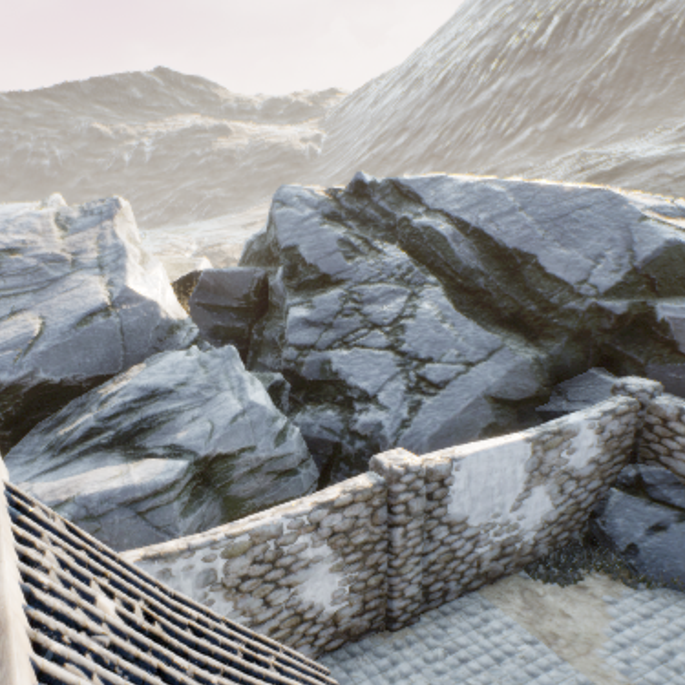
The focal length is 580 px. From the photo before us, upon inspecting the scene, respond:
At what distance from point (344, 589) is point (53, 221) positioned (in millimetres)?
16892

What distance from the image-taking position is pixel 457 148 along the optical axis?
83.9 metres

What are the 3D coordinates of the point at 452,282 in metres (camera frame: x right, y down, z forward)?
(2.88, -1.56, 16.94)

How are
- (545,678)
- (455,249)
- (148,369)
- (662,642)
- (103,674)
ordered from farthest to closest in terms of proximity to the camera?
(455,249) > (148,369) > (662,642) > (545,678) > (103,674)

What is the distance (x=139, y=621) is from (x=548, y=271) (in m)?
14.3

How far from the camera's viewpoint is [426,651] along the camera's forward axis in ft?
31.8

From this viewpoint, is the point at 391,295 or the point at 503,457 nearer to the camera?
the point at 503,457

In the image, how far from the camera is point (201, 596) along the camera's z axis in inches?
311

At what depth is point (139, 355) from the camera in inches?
624

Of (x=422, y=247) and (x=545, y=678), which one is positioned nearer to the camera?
(x=545, y=678)

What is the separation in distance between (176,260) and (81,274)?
607 cm

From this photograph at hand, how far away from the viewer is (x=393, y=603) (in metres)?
9.93

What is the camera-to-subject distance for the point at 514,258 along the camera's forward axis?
16.6m

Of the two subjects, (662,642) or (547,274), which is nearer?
(662,642)

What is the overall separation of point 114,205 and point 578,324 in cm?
1548

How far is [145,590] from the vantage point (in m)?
4.06

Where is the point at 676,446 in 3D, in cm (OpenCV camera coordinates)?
(636, 210, 1219)

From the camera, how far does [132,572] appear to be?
13.7ft

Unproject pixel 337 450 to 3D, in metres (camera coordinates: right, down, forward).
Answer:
(-0.19, 2.61, 13.85)

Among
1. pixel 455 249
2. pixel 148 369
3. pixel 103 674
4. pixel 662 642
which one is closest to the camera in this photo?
pixel 103 674

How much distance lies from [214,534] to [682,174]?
38.4 meters

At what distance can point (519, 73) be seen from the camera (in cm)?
8497

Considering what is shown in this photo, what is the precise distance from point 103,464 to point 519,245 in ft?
39.2
